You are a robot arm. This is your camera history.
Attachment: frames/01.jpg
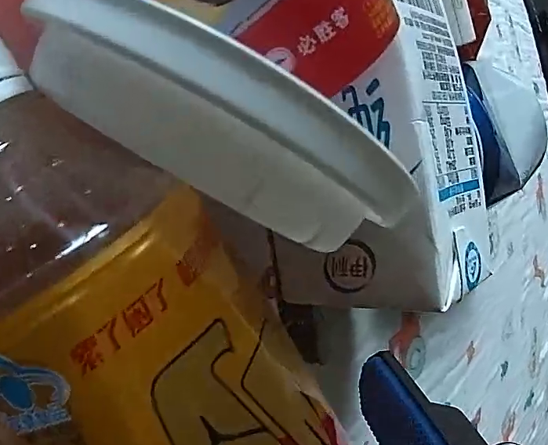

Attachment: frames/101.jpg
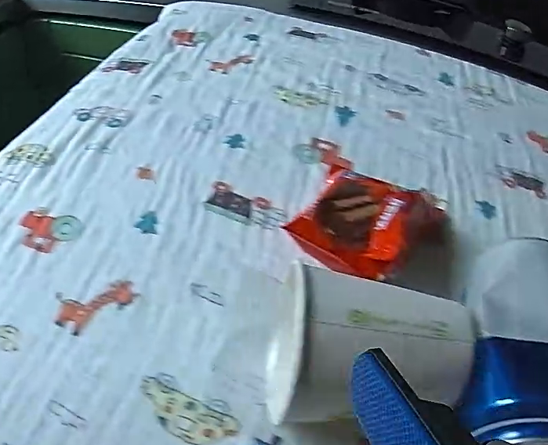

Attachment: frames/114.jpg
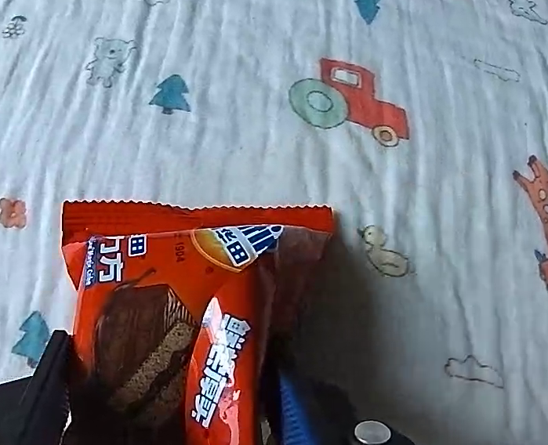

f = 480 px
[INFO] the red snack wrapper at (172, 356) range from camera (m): 0.10
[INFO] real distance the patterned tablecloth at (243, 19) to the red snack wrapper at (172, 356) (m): 0.15
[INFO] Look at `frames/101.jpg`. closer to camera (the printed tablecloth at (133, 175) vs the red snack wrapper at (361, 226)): red snack wrapper
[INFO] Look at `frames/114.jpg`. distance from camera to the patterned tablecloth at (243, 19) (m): 0.19
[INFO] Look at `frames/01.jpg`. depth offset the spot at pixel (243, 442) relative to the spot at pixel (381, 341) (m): -0.14
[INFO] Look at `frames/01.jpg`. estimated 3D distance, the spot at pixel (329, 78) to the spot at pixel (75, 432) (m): 0.08
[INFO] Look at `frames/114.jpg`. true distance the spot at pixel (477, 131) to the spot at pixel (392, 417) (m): 0.11
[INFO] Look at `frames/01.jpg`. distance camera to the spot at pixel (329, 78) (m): 0.09
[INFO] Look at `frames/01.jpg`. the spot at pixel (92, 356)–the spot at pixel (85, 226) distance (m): 0.02
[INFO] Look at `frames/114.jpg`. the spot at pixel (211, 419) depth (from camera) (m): 0.09
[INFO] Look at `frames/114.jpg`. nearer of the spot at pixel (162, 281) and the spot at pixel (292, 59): spot at pixel (162, 281)
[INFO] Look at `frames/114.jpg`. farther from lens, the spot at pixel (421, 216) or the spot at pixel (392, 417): spot at pixel (421, 216)
